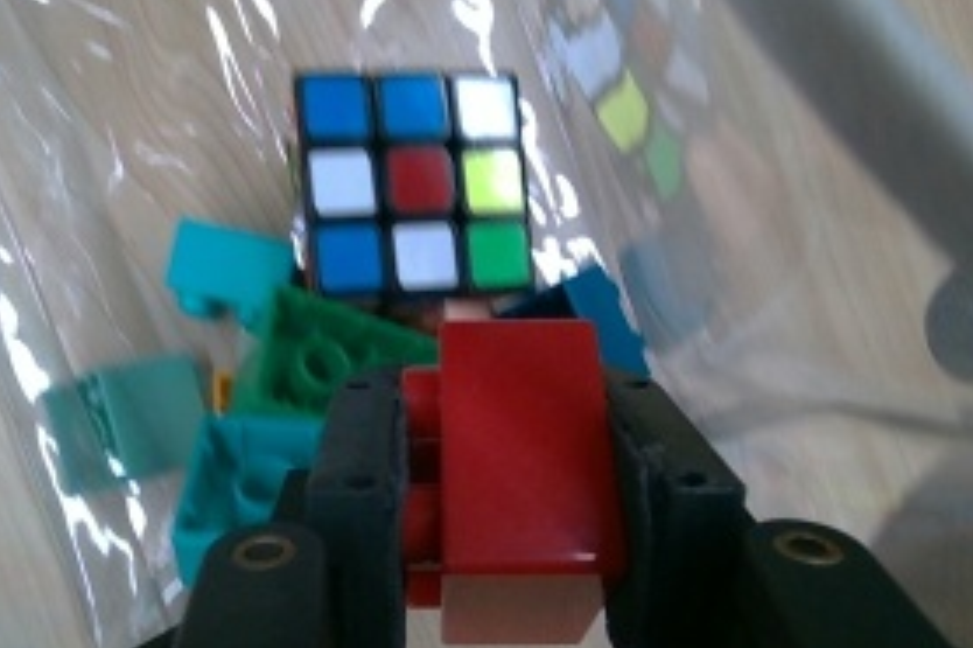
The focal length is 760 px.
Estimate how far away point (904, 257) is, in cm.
27.6
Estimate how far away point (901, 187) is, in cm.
27.7
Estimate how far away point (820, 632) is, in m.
0.057
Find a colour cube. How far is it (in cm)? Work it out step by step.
Location: (411, 152)
Edges: (301, 190), (524, 176)
Apparent span = √((524 − 301)² + (190 − 176)²) = 223 px
True span ≈ 5.5 cm
Depth = focal length × true span / apparent span = 760 × 5.5 / 223 = 18.7 cm
